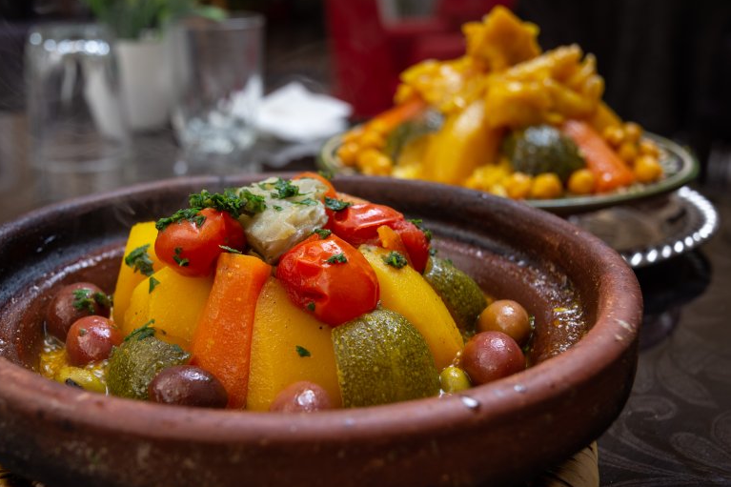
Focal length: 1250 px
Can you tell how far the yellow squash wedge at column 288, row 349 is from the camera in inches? 18.2
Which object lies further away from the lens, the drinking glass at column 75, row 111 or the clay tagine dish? drinking glass
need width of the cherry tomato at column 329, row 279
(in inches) 1.1
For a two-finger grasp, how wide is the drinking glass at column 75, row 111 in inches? 2.8
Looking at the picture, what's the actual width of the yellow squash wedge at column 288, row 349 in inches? 1.5
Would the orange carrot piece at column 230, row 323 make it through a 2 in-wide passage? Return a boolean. true
